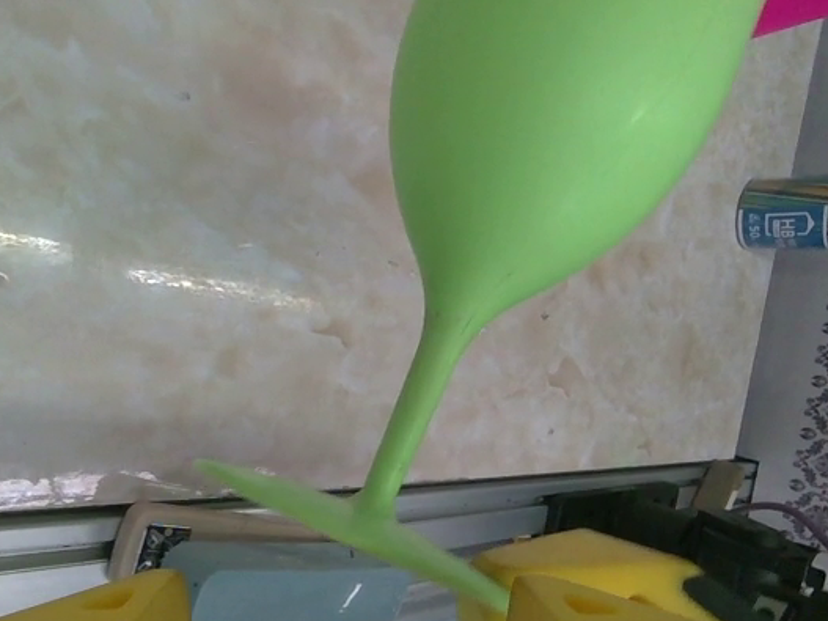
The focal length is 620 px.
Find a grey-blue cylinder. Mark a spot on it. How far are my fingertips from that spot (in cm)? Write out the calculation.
Where the fingertips would meet: pixel (349, 601), depth ≈ 9.4 cm
Grey-blue cylinder: pixel (795, 213), depth ≈ 54.8 cm
Ahead = object depth - fingertip depth = 54.8 - 9.4 = 45.4 cm
Right of the fingertips ≈ 40.4 cm
Down from the fingertips ≈ -18.1 cm
Straight-line distance = sqrt(ahead^2 + right^2 + down^2) = sqrt(45.4^2 + 40.4^2 + (-18.1)^2) = 63.4 cm
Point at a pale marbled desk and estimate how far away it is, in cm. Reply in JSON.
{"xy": [88, 231], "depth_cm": 24.3}
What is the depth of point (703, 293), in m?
0.57
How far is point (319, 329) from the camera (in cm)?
31.7
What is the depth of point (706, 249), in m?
0.56
